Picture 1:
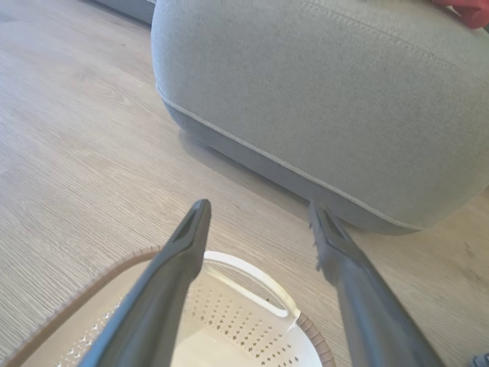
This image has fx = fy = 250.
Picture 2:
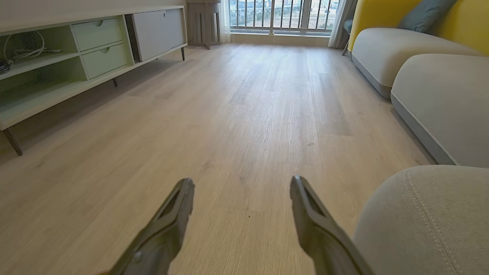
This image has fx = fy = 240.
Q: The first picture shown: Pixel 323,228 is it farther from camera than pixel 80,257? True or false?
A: False.
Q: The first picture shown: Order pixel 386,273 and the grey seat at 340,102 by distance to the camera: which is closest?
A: The grey seat at 340,102.
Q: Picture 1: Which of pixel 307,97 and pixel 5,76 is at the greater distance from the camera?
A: Pixel 5,76.
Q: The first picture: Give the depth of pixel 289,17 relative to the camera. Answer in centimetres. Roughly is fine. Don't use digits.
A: Thirty-one centimetres.
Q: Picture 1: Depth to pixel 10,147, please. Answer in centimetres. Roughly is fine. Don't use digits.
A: Fifty centimetres.
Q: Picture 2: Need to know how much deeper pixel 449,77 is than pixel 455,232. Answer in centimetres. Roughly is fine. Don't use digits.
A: Sixty-eight centimetres.
